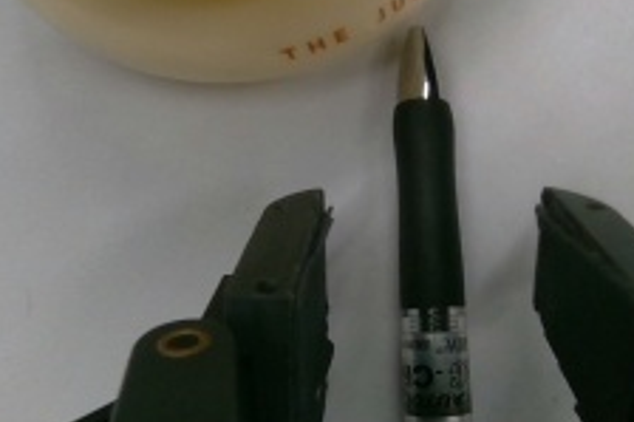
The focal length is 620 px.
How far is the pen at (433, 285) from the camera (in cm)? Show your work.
Actual size ≈ 1.1 cm
Edge pixels: (401, 286), (463, 285)
Size in pixels = sqrt((463 - 401)^2 + (286 - 285)^2) = 62 px
Distance from the camera = focal length * actual size / size in pixels = 620 * 1.1 / 62 = 11.0 cm
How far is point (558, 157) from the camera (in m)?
0.123
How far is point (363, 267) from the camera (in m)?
0.119
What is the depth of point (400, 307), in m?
0.112
